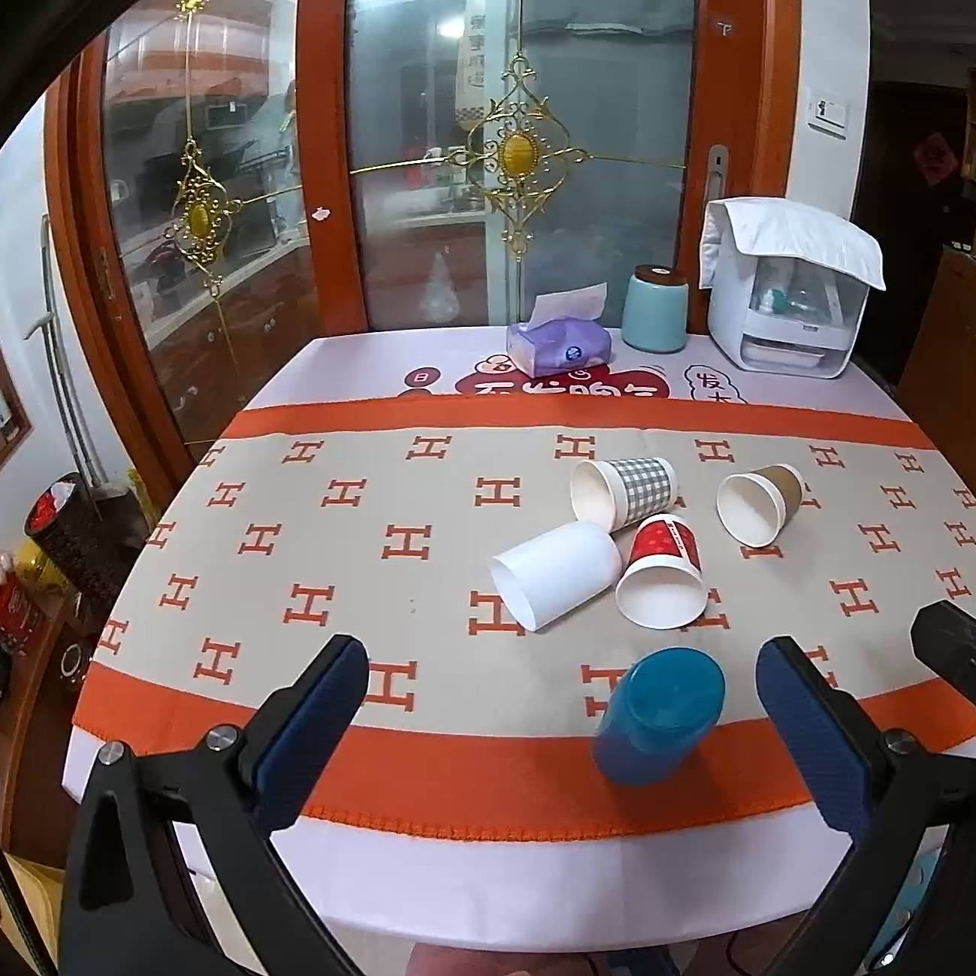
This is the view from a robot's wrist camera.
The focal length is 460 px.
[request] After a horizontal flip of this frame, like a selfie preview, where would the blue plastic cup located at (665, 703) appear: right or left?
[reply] left
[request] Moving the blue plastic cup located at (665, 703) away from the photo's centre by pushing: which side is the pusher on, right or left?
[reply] left
